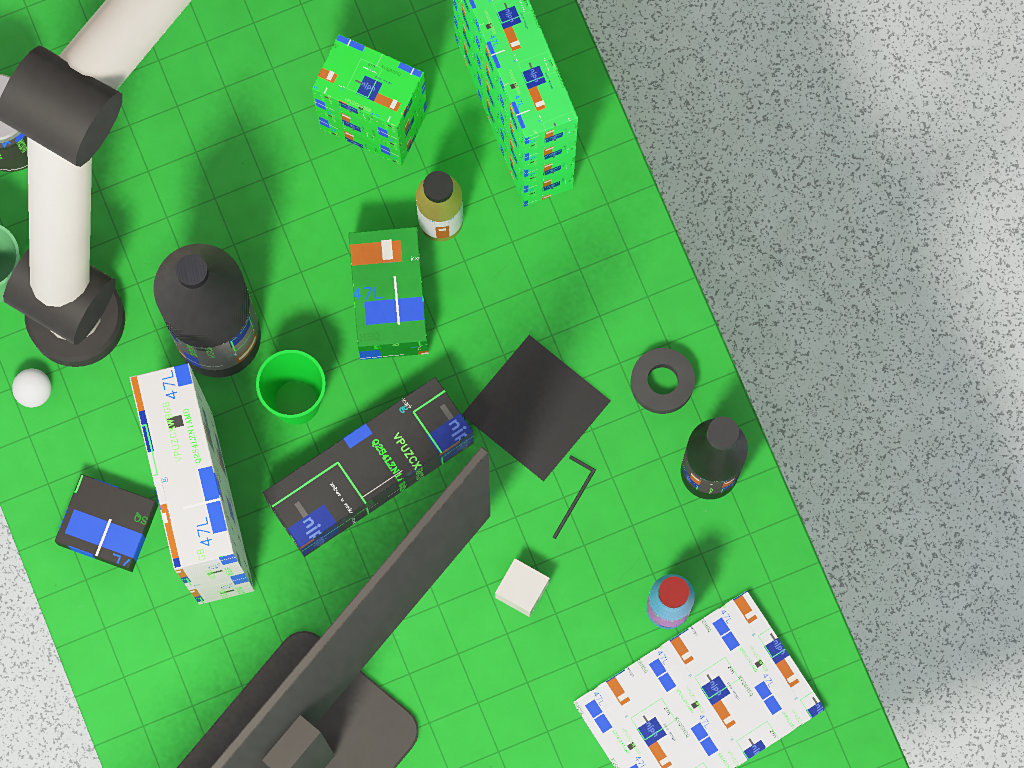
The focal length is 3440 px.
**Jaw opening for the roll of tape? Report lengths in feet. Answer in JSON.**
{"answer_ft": 0.2}

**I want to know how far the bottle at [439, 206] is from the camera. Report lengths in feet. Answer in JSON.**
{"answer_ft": 11.4}

